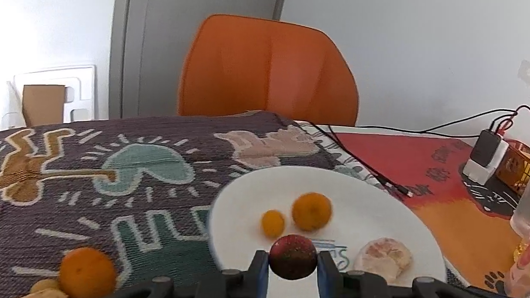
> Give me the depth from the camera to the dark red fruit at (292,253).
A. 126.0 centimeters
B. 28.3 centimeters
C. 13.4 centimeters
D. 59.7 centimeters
C
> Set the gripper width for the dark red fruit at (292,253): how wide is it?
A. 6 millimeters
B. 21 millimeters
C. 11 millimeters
B
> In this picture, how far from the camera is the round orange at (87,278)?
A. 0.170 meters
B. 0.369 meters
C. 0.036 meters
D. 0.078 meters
A
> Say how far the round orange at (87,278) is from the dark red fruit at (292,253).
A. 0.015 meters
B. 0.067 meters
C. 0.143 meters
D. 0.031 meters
C
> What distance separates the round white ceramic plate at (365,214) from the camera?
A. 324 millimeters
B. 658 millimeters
A
